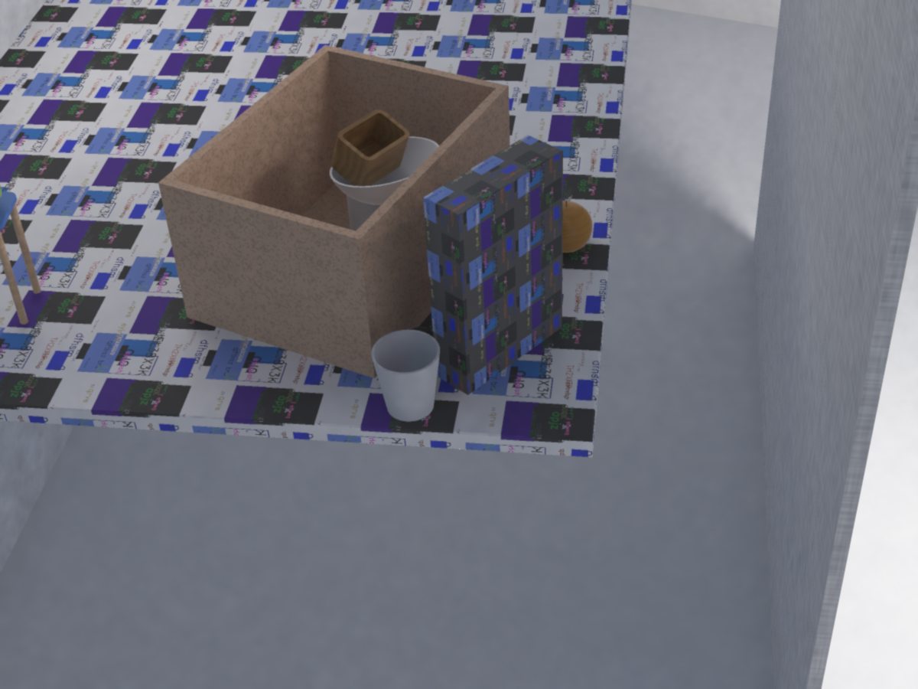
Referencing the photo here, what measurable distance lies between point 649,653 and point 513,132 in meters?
0.927

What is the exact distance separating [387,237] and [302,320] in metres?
0.170

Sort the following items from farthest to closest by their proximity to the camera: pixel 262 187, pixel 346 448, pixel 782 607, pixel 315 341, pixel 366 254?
pixel 346 448 → pixel 782 607 → pixel 262 187 → pixel 315 341 → pixel 366 254

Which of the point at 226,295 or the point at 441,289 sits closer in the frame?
the point at 441,289

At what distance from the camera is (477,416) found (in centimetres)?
174.5

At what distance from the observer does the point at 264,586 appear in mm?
2585

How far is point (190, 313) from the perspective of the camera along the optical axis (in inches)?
75.41

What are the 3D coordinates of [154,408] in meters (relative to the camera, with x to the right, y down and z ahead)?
(-0.388, 0.081, 1.782)

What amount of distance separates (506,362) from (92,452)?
136.5 cm

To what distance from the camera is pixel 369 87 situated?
80.32 inches

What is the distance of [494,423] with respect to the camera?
5.685 ft

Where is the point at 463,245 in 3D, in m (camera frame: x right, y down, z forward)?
(0.005, -0.115, 1.629)

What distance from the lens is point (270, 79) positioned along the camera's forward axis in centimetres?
242.9

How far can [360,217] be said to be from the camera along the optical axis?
199.2 centimetres

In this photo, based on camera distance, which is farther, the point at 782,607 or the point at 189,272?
the point at 782,607

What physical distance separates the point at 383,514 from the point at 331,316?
3.294 ft

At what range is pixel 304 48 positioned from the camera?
2510mm
